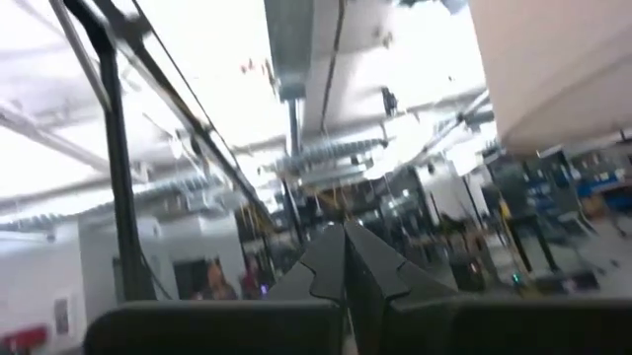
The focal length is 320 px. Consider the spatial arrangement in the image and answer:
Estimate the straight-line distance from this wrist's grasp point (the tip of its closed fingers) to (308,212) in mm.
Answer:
5178

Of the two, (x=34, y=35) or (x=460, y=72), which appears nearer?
(x=34, y=35)

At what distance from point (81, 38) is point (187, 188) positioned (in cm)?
444.1

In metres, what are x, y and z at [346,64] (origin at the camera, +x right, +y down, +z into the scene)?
(0.371, -1.303, 3.620)

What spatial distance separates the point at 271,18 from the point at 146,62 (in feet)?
3.094

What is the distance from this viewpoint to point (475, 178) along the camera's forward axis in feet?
17.027

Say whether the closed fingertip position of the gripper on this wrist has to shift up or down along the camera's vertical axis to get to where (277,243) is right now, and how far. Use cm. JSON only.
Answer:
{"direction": "down", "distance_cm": 98.0}

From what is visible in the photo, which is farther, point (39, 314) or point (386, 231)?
point (386, 231)

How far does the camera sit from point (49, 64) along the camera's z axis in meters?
2.491

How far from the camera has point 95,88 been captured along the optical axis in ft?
2.694

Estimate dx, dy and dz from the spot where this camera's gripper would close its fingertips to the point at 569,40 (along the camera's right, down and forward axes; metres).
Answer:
(0.136, -0.098, 0.072)

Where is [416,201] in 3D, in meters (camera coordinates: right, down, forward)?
(1.751, 0.379, 5.442)

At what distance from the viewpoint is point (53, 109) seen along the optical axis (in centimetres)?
289.5

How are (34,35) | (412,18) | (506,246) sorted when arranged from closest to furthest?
(34,35)
(412,18)
(506,246)

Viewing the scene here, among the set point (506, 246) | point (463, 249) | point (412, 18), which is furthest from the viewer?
point (463, 249)

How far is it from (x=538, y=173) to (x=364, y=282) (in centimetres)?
612.2

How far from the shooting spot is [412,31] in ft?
11.013

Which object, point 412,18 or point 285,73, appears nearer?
point 285,73

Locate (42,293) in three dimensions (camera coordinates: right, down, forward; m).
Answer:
(-3.372, 1.424, 3.953)

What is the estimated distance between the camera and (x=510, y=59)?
24.2 cm

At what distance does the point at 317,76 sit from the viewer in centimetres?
370.5

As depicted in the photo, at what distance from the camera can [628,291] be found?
125.33 inches

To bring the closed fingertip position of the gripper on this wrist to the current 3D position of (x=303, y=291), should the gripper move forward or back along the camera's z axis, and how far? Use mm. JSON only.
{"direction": "back", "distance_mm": 48}

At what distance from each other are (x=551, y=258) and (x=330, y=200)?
3199 mm

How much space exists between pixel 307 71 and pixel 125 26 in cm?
171.7

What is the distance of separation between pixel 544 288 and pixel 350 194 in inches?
116.78

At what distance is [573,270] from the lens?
3.821 m
